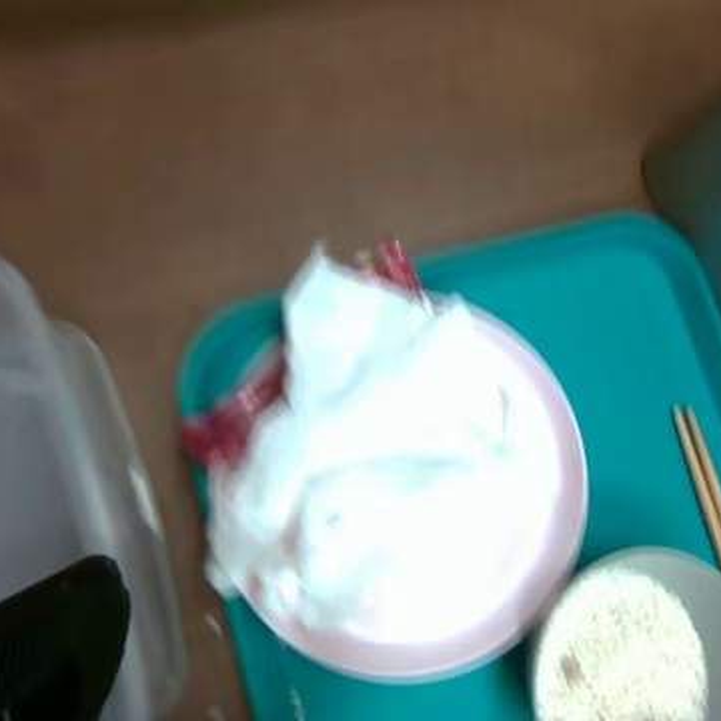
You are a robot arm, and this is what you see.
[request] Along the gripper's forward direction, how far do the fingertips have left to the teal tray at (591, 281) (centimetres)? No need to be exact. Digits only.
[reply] 30
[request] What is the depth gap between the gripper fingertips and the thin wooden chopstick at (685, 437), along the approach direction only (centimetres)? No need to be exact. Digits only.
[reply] 25
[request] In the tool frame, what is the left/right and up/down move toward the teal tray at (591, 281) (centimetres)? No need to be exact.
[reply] 9 to the right / 5 down
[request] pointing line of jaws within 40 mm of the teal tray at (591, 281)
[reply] No.
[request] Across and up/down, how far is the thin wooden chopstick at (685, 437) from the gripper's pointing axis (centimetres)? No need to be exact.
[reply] 14 to the right / 13 down
